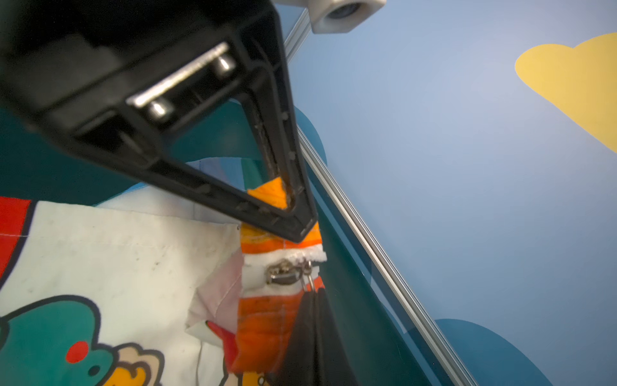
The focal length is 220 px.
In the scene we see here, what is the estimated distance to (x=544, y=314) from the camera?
0.372 meters

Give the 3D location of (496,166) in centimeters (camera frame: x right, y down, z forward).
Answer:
(35.1, -2.1, 41.0)

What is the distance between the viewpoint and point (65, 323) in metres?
0.141

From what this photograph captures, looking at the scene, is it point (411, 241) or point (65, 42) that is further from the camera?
point (411, 241)

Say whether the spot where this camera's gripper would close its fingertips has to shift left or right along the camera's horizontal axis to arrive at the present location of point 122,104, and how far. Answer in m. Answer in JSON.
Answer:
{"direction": "left", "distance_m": 0.045}

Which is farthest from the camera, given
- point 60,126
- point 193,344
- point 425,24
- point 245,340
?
point 425,24

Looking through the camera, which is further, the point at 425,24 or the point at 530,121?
the point at 425,24

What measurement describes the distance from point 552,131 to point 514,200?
12.2 cm

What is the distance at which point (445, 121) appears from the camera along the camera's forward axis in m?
0.458

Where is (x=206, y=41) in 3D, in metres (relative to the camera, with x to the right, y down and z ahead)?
(-0.029, -0.036, 0.061)

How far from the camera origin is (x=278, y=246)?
96 millimetres

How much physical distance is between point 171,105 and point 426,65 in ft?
1.827

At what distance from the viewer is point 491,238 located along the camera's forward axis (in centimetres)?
41.3

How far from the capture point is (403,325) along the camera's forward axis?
505 mm

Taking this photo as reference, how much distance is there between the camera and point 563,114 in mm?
361

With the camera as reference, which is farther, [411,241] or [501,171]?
[411,241]

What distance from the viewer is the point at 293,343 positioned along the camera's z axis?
0.061 m

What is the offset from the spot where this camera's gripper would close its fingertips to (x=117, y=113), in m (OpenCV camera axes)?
(-0.046, -0.065, -0.041)

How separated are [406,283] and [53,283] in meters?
0.519

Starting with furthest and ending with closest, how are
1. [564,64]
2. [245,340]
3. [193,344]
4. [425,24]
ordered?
[425,24]
[564,64]
[193,344]
[245,340]

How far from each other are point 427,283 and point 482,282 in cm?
9.7

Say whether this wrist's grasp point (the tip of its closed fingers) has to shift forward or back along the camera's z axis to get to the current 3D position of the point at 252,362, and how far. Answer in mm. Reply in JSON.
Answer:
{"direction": "back", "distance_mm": 36}

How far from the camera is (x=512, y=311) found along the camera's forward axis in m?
0.396

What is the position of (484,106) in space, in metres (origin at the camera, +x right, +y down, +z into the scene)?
(0.338, -0.129, 0.421)

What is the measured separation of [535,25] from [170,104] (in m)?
0.590

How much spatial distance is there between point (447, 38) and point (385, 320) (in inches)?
23.46

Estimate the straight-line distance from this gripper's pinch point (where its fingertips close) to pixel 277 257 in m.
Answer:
0.022
